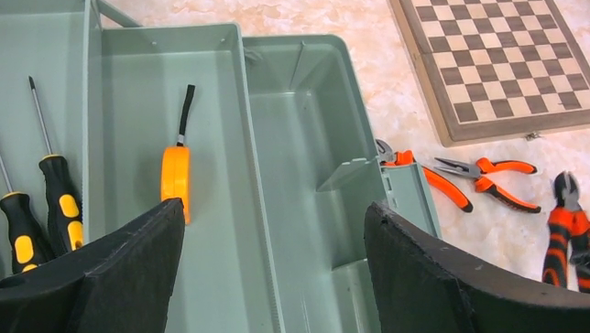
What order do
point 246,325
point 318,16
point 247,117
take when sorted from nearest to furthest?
point 246,325 < point 247,117 < point 318,16

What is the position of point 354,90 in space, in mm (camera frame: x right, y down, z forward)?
(67, -88, 458)

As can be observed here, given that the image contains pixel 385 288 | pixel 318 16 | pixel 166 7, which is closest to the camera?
pixel 385 288

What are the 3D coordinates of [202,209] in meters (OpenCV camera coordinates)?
(-0.083, 0.039, 0.350)

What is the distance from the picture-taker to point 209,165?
0.365 metres

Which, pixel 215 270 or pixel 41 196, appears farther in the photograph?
pixel 215 270

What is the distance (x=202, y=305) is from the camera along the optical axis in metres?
0.324

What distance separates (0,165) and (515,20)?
738 millimetres

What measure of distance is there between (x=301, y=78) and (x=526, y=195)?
360 millimetres

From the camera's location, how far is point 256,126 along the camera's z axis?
20.79 inches

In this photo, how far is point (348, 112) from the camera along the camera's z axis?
1.551 feet

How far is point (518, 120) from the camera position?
0.596 m

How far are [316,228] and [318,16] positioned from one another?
33.5 cm

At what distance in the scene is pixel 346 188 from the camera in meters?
0.492

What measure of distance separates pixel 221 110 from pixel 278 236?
7.04 inches

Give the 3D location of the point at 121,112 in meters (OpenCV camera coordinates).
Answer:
(-0.167, -0.051, 0.368)

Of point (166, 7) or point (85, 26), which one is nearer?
point (85, 26)

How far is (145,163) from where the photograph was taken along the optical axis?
355 millimetres

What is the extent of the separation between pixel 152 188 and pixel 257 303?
5.36 inches

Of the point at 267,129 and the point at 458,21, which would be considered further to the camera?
the point at 458,21

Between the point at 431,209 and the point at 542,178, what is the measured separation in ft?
0.904

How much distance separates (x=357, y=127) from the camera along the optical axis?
45.5cm

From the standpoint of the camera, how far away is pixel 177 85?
0.388 meters
